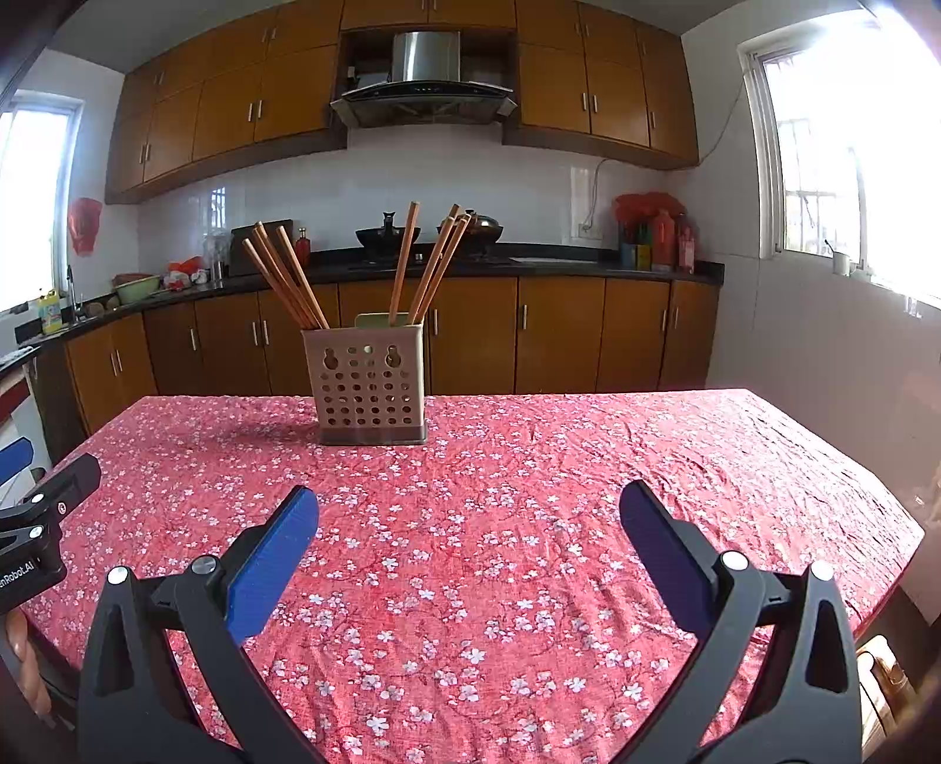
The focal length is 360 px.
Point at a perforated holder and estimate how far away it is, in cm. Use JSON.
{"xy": [367, 375], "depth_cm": 39.0}
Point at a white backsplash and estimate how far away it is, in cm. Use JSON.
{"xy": [334, 194], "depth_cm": 177.1}
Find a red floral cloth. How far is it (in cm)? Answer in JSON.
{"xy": [471, 606], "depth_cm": 21.8}
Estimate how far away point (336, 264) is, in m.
1.778
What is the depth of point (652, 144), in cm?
150.5
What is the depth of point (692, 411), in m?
0.514
